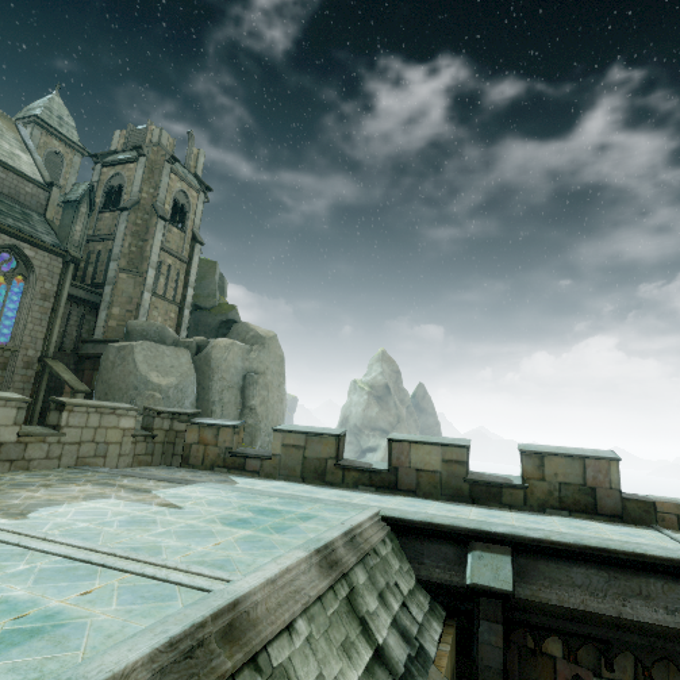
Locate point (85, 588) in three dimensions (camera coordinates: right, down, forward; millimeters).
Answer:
(-2324, 2264, 4078)

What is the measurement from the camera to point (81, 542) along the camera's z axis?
527cm

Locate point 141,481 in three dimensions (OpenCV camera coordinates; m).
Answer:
(-4.69, 3.33, 10.40)

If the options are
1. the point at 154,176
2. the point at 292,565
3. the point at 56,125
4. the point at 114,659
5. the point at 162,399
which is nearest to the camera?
the point at 114,659

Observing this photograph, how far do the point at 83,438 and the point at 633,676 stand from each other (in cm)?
1319

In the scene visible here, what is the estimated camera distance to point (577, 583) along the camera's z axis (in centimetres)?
772

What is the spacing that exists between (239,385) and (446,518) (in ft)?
77.7

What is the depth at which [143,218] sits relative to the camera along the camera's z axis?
29.8 metres

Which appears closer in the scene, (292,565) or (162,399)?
(292,565)

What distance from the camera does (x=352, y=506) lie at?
932 cm

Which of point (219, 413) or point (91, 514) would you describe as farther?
point (219, 413)

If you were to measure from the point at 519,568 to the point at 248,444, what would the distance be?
23.6 meters

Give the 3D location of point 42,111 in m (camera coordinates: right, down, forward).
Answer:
(-26.90, -20.70, 38.03)

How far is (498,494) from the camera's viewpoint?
11.7 metres

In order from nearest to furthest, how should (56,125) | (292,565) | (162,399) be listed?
(292,565) → (162,399) → (56,125)

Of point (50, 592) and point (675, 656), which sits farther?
point (675, 656)

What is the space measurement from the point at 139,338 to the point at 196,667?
26381 millimetres

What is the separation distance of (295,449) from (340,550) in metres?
7.43

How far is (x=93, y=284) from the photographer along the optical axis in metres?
28.8

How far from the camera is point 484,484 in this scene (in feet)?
38.8

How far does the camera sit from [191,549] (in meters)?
5.51

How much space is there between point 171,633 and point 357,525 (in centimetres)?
460

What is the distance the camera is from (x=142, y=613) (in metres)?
3.69
